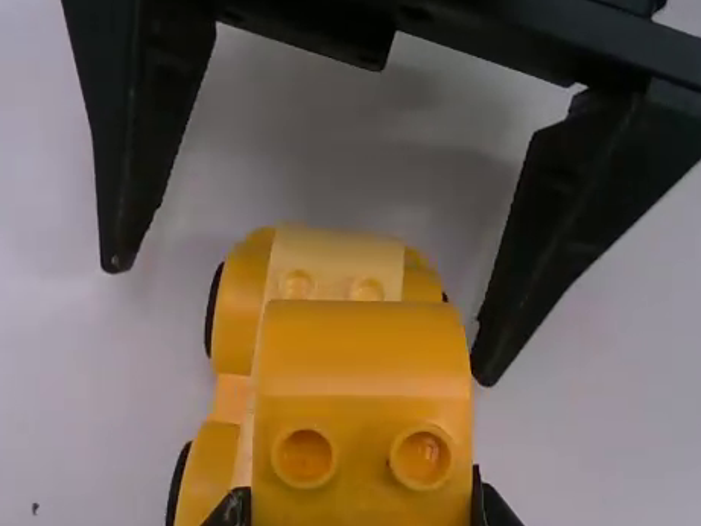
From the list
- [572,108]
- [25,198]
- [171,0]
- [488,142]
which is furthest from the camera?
[488,142]

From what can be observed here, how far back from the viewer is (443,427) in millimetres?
83

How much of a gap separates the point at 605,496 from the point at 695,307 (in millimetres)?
68

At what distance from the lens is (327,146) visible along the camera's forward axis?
0.646ft

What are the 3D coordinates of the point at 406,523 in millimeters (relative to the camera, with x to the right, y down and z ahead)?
(8, 36, 79)

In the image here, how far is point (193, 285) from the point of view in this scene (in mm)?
175

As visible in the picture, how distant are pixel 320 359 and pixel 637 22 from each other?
8.9 centimetres

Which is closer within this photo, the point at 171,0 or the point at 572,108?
the point at 171,0

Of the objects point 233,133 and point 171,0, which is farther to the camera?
point 233,133

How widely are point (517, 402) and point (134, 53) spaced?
133mm

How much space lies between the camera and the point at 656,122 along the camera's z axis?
11.9 centimetres

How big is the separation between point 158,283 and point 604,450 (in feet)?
0.455

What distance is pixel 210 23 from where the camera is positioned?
16.1cm

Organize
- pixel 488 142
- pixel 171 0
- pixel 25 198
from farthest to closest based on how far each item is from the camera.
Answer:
pixel 488 142 > pixel 25 198 > pixel 171 0

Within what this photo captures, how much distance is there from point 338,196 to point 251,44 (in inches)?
2.55

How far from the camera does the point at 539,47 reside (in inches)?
4.86

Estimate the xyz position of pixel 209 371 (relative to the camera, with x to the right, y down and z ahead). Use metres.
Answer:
(-0.040, 0.031, 0.166)

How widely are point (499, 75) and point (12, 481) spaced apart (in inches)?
7.81

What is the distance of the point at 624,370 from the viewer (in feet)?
0.583

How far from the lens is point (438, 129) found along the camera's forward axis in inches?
8.02

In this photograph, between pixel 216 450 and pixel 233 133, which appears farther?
pixel 233 133

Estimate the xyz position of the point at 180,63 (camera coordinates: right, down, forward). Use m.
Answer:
(-0.041, -0.048, 0.147)

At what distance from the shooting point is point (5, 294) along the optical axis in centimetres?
16.9
